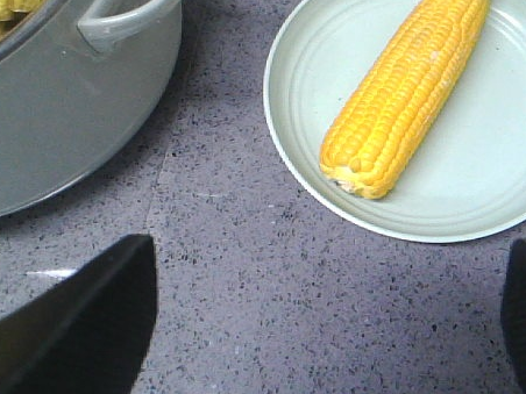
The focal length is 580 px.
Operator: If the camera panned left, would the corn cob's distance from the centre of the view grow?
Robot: Yes
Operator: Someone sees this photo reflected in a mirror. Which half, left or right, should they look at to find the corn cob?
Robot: Left
